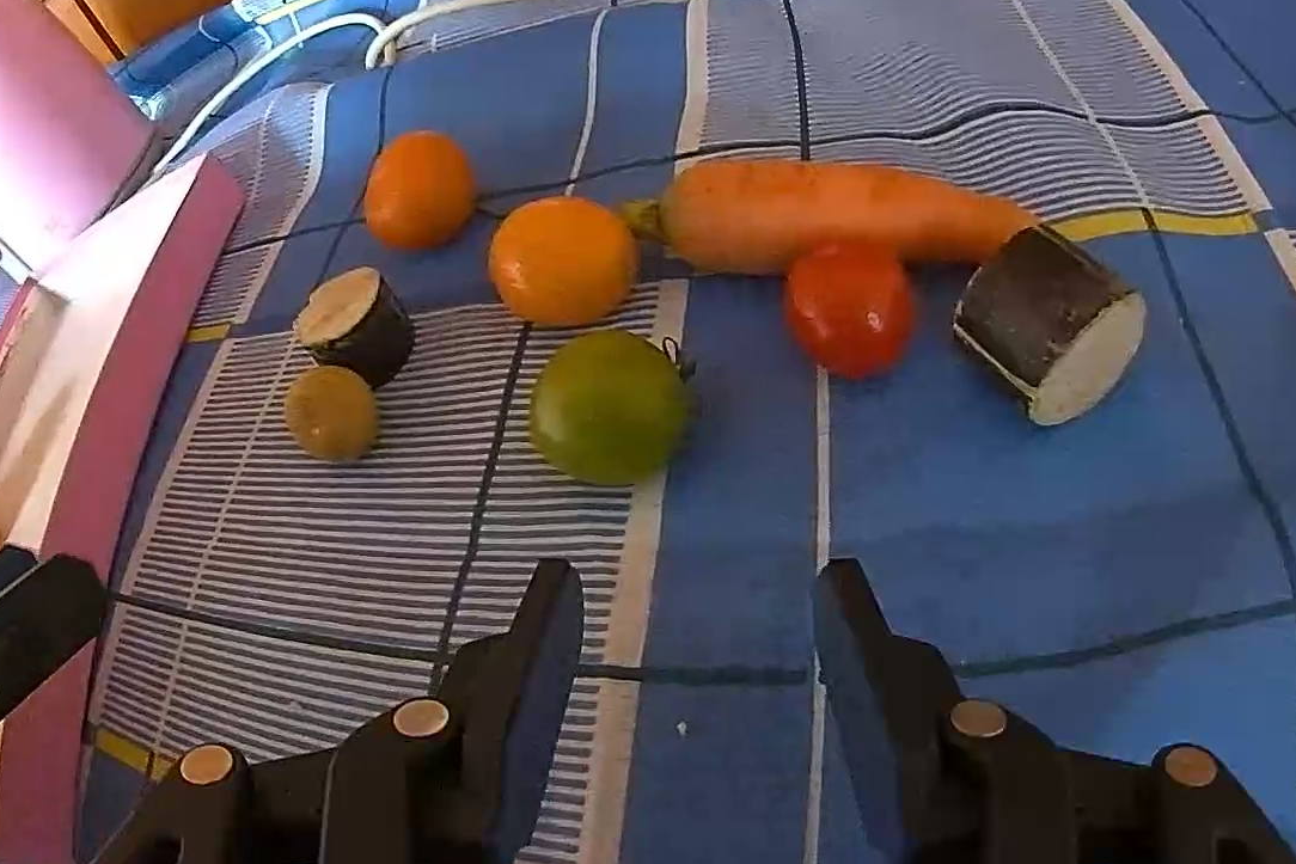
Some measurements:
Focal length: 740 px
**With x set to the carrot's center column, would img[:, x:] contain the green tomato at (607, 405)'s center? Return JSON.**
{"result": "no"}

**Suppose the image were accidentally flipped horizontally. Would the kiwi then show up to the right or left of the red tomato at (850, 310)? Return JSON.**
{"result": "right"}

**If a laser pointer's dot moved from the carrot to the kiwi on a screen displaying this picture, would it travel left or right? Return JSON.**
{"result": "left"}

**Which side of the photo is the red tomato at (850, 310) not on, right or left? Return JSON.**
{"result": "left"}

